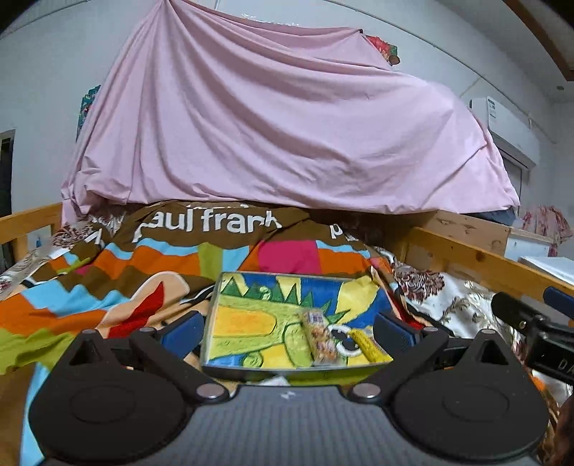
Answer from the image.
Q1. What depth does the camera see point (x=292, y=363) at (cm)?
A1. 39.2 cm from the camera.

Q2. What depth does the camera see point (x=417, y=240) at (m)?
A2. The camera is 0.748 m from point (x=417, y=240).

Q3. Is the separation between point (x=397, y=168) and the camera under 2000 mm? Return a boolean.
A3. true

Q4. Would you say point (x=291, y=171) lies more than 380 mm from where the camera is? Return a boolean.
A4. true

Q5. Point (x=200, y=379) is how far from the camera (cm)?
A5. 6.4 cm from the camera.

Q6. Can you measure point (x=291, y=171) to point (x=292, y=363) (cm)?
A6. Best guess: 52.1 cm.

